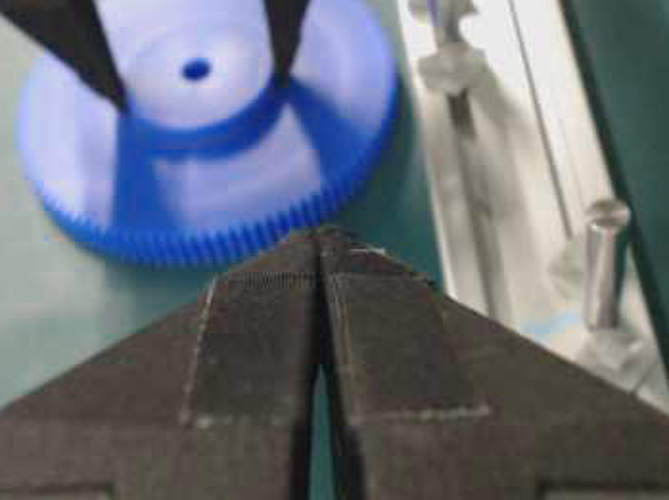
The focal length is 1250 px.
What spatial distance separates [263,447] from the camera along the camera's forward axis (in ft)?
0.311

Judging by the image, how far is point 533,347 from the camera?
0.111 meters

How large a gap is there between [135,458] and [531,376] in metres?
0.034

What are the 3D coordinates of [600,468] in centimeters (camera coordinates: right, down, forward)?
(1.9, 1.5, 8.8)

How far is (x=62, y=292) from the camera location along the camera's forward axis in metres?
0.415

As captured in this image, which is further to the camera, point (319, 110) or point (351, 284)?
point (319, 110)

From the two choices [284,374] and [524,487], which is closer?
[524,487]

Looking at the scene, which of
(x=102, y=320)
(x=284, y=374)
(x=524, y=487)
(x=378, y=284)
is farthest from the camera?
(x=102, y=320)

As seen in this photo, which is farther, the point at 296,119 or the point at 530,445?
the point at 296,119

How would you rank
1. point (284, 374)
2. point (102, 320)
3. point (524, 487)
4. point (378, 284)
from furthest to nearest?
point (102, 320) > point (378, 284) > point (284, 374) > point (524, 487)

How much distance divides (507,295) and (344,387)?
0.871 feet

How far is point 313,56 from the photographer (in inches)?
17.31

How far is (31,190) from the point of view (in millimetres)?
443

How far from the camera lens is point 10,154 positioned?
17.86 inches

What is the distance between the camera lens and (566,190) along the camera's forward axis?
388 mm

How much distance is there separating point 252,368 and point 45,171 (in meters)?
0.335

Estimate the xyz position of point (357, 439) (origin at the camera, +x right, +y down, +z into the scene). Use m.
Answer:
(0.002, 0.015, 0.097)

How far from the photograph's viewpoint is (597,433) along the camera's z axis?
93mm

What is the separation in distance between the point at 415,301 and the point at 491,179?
0.276 metres

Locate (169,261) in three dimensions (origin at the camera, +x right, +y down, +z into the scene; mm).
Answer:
(-54, 4, 411)

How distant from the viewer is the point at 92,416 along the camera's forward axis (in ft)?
0.316

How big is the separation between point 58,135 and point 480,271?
0.160 metres

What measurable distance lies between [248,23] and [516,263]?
5.59 inches
